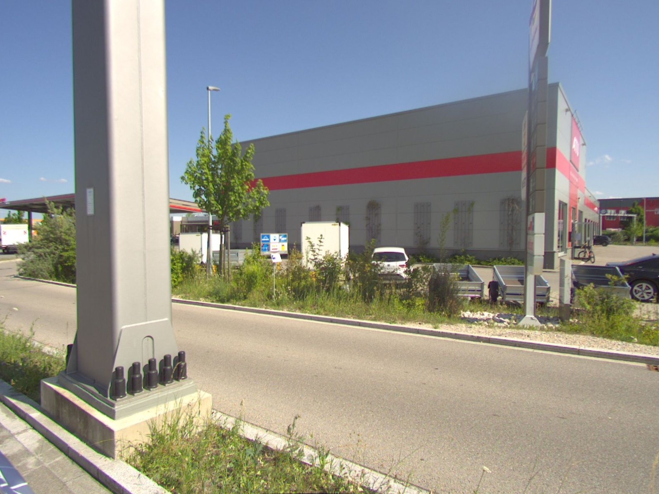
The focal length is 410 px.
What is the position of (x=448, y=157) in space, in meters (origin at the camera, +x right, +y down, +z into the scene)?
(6.78, -5.01, 23.82)

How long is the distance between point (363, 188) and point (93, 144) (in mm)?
24452

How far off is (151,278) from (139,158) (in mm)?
918

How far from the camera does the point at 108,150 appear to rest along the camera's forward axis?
2.97 m

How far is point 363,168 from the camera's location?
2700 centimetres

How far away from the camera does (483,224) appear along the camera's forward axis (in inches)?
898

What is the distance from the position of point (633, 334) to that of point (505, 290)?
535 cm

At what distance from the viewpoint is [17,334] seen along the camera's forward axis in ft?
23.7

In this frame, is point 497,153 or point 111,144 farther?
point 497,153

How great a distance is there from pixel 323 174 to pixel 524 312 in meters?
20.4

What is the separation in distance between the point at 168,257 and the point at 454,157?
2251 centimetres

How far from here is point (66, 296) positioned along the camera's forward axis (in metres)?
12.7

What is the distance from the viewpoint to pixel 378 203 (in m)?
26.4

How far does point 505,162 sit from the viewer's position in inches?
868

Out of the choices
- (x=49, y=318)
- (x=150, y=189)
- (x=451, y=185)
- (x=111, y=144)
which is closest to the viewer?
(x=111, y=144)

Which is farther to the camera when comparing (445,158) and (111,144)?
(445,158)

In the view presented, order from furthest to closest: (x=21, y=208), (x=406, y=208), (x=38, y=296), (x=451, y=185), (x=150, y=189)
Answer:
(x=21, y=208), (x=406, y=208), (x=451, y=185), (x=38, y=296), (x=150, y=189)

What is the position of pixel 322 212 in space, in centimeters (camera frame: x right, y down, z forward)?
(-52, -236, 2891)

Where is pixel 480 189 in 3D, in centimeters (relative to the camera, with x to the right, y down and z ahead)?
(821, -303, 2283)

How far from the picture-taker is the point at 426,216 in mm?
24611

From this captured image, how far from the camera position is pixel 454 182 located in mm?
23630

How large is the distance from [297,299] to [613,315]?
21.1ft

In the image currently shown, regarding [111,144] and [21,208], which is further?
[21,208]
